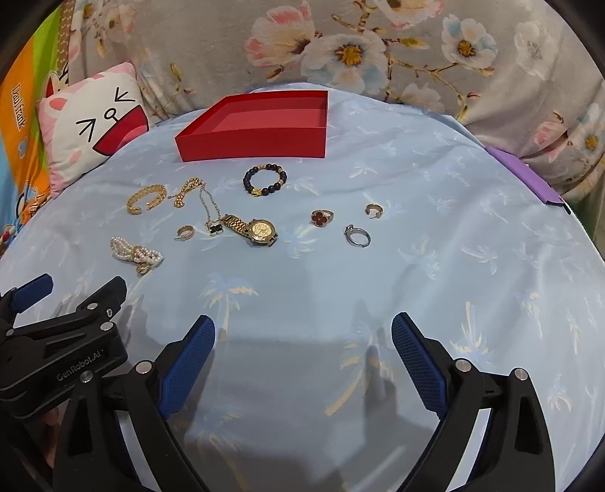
From where the picture was taken, the surface at (296, 399) is about 112 millimeters away.
From where the picture was taken, the surface at (498, 281) is about 163 millimeters away.
Of the surface at (367, 252) and the surface at (197, 352), nearest the camera position is the surface at (197, 352).
Subtracting the depth of the surface at (420, 379) from that of the surface at (292, 89) gives 416 millimeters.
